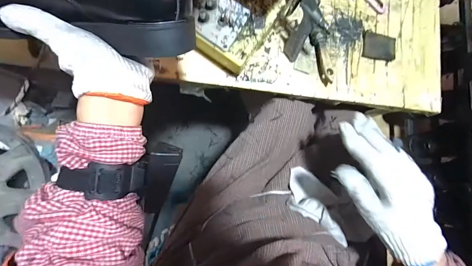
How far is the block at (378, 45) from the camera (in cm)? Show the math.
Edges: (362, 45), (395, 45)
Actual span ≈ 6.1 cm
Span in pixels = 395 - 362 = 33 px
Focal length ≈ 260 px
Distance = focal length * actual span / span in pixels = 260 * 6.1 / 33 = 48.1 cm
